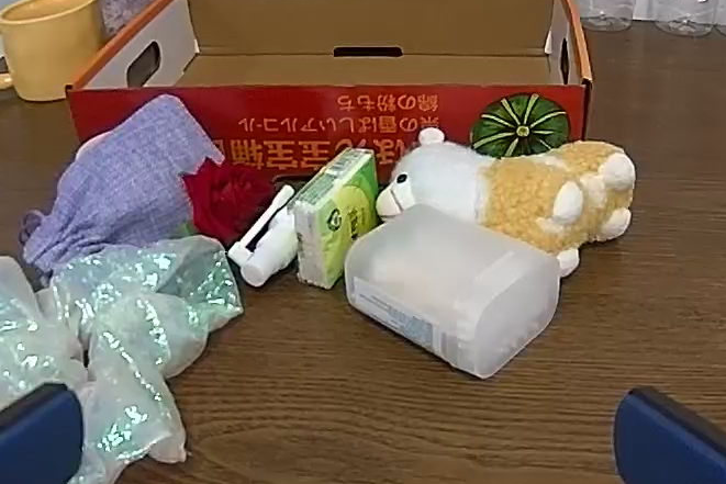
In which direction, left or right, would the yellow mug travel across the frame if it were brought toward the middle?
right
If this photo were rotated 180 degrees, would the yellow mug end up left of centre?
no
